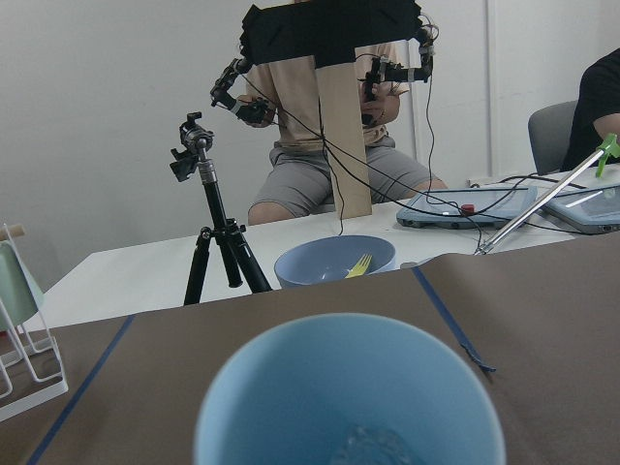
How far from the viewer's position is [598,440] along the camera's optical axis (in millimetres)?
314

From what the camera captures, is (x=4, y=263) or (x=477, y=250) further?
(x=477, y=250)

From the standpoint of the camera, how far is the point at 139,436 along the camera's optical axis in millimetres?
396

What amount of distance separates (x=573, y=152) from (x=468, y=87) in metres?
0.964

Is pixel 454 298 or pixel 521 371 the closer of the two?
pixel 521 371

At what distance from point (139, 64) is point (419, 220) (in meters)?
1.829

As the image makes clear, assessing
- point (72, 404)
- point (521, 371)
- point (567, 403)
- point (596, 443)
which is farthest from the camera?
point (72, 404)

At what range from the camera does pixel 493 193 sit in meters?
1.110

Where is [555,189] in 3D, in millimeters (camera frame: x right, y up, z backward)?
(541, 101, -993)

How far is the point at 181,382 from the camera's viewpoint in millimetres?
461

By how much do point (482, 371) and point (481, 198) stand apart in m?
0.769

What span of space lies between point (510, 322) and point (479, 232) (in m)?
0.532

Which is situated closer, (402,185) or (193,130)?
(193,130)

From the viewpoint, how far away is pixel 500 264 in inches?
23.20

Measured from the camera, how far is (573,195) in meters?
1.018

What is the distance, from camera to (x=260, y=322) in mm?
551

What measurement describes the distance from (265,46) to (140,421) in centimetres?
91.0

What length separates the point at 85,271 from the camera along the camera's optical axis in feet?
3.799

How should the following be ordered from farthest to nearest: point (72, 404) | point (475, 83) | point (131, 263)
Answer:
point (475, 83), point (131, 263), point (72, 404)

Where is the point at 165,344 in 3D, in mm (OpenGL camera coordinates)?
(-173, -130, -538)

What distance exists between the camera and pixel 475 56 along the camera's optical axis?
93.57 inches

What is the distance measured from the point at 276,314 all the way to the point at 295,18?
2.560 ft

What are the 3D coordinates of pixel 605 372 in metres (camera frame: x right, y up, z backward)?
(0.247, -0.115, -0.375)
